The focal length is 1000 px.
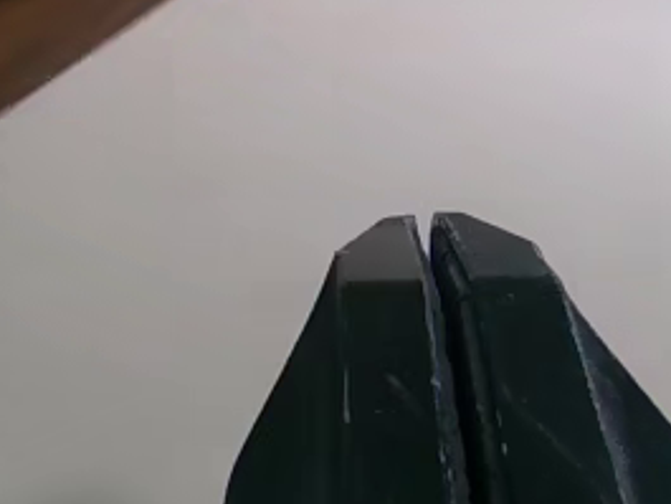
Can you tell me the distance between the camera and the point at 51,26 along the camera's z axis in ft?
0.657

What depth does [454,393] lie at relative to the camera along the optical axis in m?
0.072

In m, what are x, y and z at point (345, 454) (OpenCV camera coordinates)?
(0.001, 0.013, 0.065)

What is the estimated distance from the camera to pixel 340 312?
7.6 cm

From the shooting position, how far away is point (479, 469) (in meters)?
0.066

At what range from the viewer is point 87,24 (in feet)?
0.688

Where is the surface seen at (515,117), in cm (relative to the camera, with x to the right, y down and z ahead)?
(3.9, -2.9, 21.3)

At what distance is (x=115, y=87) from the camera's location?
208 mm

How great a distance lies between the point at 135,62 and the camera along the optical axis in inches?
8.44

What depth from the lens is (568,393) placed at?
2.73 inches

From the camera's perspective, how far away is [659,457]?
68 millimetres

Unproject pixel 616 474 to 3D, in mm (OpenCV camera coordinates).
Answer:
(18, 14, 65)

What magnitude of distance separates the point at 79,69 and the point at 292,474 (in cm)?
16.3
